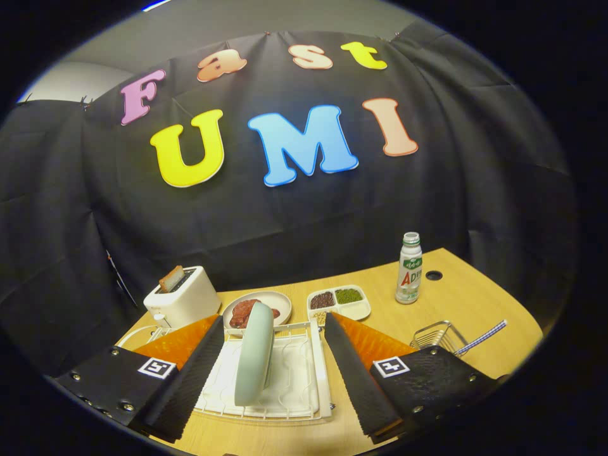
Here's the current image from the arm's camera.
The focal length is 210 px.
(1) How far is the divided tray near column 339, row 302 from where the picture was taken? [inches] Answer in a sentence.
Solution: The distance between the lens and the divided tray near column 339, row 302 is 20.4 inches.
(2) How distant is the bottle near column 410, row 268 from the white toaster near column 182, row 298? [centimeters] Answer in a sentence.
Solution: The real-world distance between the white toaster near column 182, row 298 and the bottle near column 410, row 268 is approximately 54.9 centimeters.
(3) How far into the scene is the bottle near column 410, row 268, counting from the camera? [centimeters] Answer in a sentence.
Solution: In this image, the depth of the bottle near column 410, row 268 is roughly 43.4 centimeters.
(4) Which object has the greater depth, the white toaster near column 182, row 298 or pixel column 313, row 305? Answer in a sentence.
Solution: Depth comparison of the white toaster near column 182, row 298 and pixel column 313, row 305: the farther is pixel column 313, row 305.
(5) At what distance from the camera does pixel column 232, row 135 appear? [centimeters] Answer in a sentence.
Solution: Measured from the camera, pixel column 232, row 135 is 67.7 centimeters away.
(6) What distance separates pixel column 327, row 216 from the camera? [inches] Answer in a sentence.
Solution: The camera sees pixel column 327, row 216 at a depth of 30.9 inches.
